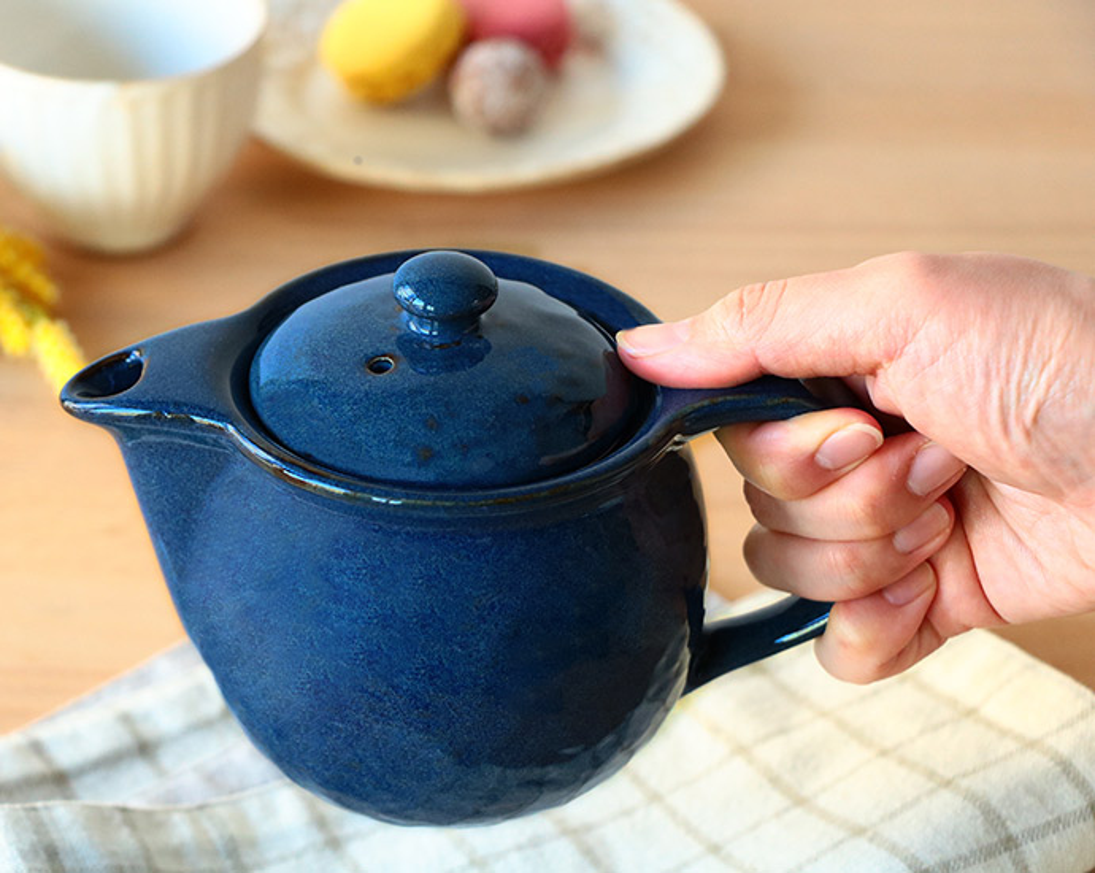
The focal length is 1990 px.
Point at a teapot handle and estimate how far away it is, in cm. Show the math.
Position in the image: (784, 611)
Opposite edges: (740, 386), (753, 659)
Size in pixels = √((753 − 740)² + (659 − 386)²) = 273 px
Actual size ≈ 5.9 cm
Distance from the camera = focal length × actual size / size in pixels = 1990 × 5.9 / 273 = 43.0 cm
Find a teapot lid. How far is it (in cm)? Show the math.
Position in the image: (443, 378)
Opposite edges: (253, 369), (640, 391)
Size in pixels = √((640 − 253)² + (391 − 369)²) = 388 px
Actual size ≈ 7.5 cm
Distance from the camera = focal length × actual size / size in pixels = 1990 × 7.5 / 388 = 38.5 cm
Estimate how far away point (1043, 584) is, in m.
0.47
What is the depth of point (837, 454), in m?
0.40
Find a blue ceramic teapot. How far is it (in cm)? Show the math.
Position in the image: (437, 530)
Opposite edges: (94, 365), (741, 664)
Size in pixels = √((741 − 94)² + (664 − 365)²) = 713 px
Actual size ≈ 13.8 cm
Distance from the camera = focal length × actual size / size in pixels = 1990 × 13.8 / 713 = 38.5 cm
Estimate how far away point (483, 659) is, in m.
0.38
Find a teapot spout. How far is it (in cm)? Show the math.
Position in the image: (167, 381)
Opposite edges: (65, 410), (253, 349)
Size in pixels = √((253 − 65)² + (410 − 349)²) = 198 px
Actual size ≈ 3.8 cm
Distance from the camera = focal length × actual size / size in pixels = 1990 × 3.8 / 198 = 38.2 cm
